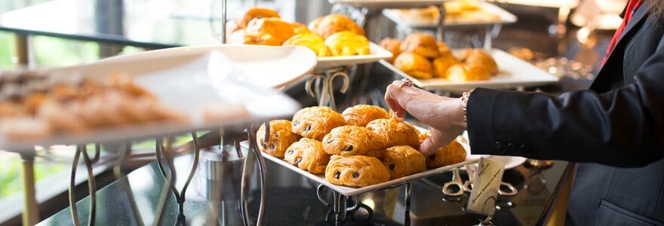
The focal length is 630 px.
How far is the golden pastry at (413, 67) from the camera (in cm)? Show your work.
Edges: (395, 57), (433, 76)
Actual size ≈ 14.2 cm
Size in the image = √((433 − 395)² + (76 − 57)²) = 42 px
Distance from the camera = focal length × actual size / size in the image = 630 × 14.2 / 42 = 213.0 cm
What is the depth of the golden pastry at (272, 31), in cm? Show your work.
Edges: (244, 31), (295, 33)
Actual size ≈ 13.3 cm
Size in the image = √((295 − 244)² + (33 − 31)²) = 51 px
Distance from the camera = focal length × actual size / size in the image = 630 × 13.3 / 51 = 164.3 cm
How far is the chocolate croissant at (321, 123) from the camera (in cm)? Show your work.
Edges: (291, 123), (346, 123)
Actual size ≈ 10.9 cm
Size in the image = 346 − 291 = 55 px
Distance from the camera = focal length × actual size / size in the image = 630 × 10.9 / 55 = 124.9 cm
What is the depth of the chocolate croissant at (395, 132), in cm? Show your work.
Edges: (368, 128), (417, 129)
Actual size ≈ 9.4 cm
Size in the image = √((417 − 368)² + (129 − 128)²) = 49 px
Distance from the camera = focal length × actual size / size in the image = 630 × 9.4 / 49 = 120.9 cm
